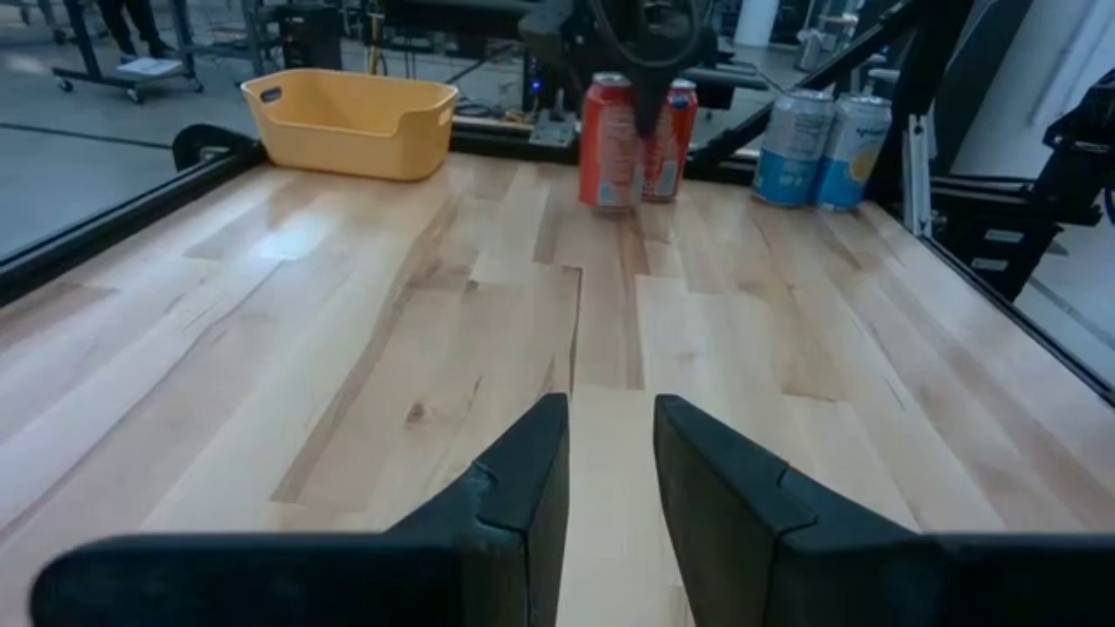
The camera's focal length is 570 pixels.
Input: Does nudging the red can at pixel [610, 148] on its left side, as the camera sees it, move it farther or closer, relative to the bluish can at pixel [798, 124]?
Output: closer
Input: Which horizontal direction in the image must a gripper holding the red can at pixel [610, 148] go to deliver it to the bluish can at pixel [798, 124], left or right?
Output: right
